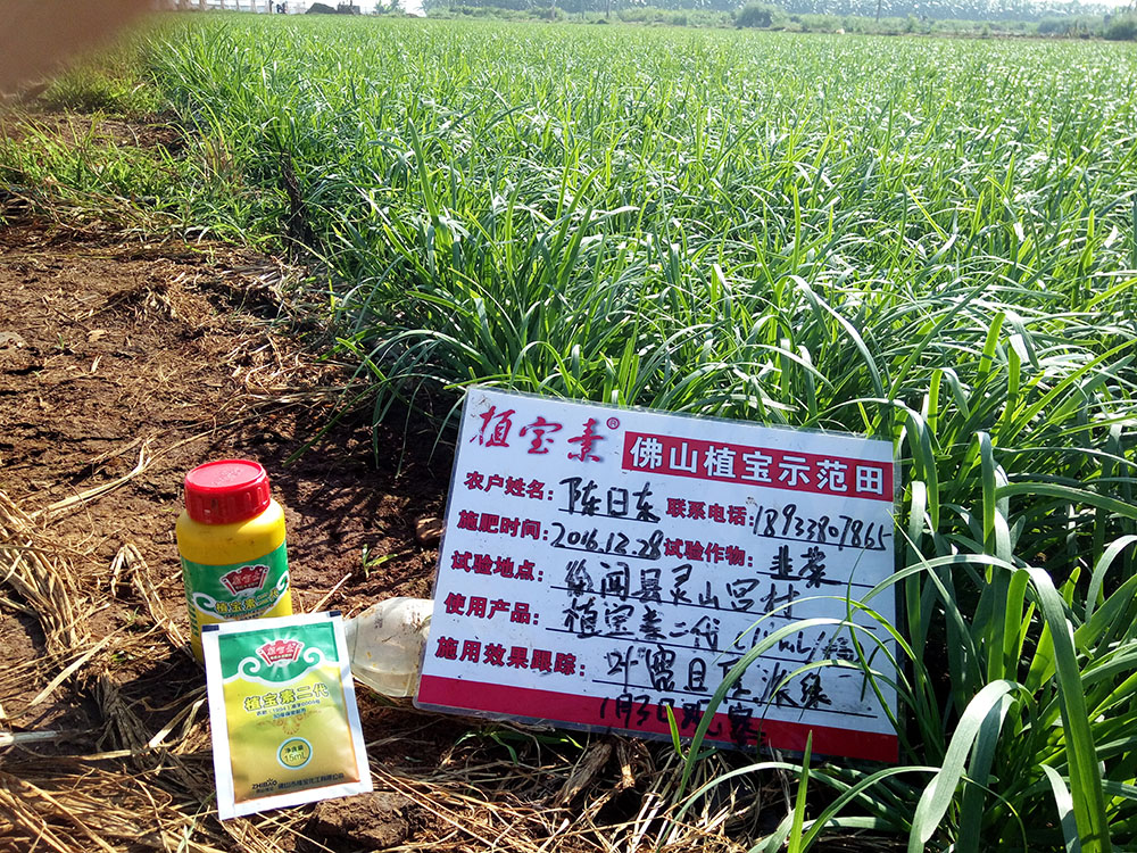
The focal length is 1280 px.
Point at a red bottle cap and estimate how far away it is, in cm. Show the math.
Position in the image: (226, 491)
Edge pixels: (185, 498), (267, 485)
Apparent size = sqrt((267 - 185)^2 + (498 - 485)^2) = 83 px
Real size ≈ 5.6 cm
Depth = focal length * real size / apparent size = 1280 * 5.6 / 83 = 86.4 cm
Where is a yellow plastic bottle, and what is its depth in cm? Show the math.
Position in the image: (231, 546)
Edge pixels: (201, 657), (229, 460)
Apparent size = sqrt((229 - 201)^2 + (657 - 460)^2) = 199 px
Real size ≈ 13.7 cm
Depth = focal length * real size / apparent size = 1280 * 13.7 / 199 = 88.1 cm
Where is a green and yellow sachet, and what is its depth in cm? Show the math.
Position in the image: (283, 713)
Edge pixels: (272, 620), (292, 804)
Apparent size = sqrt((292 - 272)^2 + (804 - 620)^2) = 185 px
Real size ≈ 12.2 cm
Depth = focal length * real size / apparent size = 1280 * 12.2 / 185 = 84.4 cm
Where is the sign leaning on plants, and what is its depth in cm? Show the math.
Position in the image: (665, 574)
Edge pixels: (443, 544), (894, 609)
Apparent size = sqrt((894 - 443)^2 + (609 - 544)^2) = 456 px
Real size ≈ 32.3 cm
Depth = focal length * real size / apparent size = 1280 * 32.3 / 456 = 90.7 cm
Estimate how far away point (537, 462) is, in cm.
93.0
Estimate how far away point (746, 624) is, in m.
0.895
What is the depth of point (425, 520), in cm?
111.5
